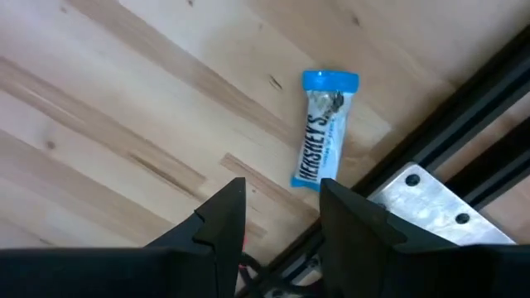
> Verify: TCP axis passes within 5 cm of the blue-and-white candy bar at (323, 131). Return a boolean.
True
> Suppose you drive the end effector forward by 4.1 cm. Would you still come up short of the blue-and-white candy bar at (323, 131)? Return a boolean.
True
